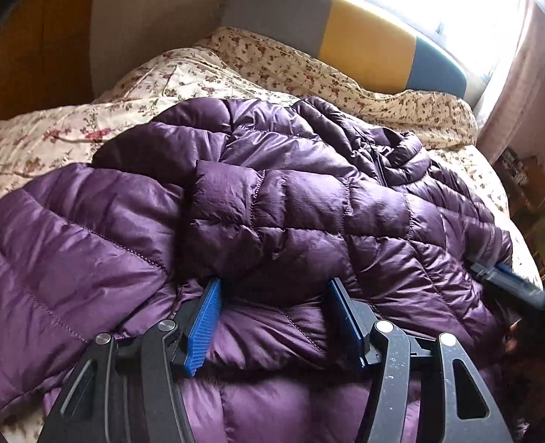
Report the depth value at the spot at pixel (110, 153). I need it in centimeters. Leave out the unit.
13.1
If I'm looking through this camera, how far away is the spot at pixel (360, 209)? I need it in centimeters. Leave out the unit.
12.2
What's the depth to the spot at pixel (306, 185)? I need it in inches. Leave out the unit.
4.8
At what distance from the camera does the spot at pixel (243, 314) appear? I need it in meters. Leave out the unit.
0.104
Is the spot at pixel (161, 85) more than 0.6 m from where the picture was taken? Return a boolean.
False
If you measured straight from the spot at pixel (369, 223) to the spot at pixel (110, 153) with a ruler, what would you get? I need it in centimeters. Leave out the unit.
18.1
